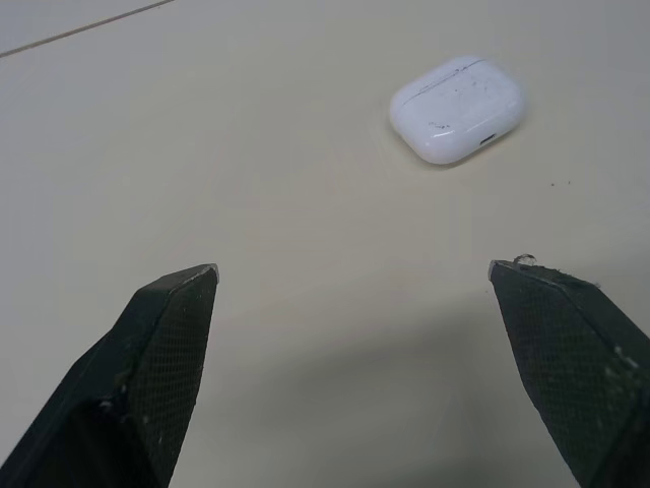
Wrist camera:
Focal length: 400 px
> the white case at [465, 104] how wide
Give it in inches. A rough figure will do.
2 in
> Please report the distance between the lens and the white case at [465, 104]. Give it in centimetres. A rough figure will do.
16 cm
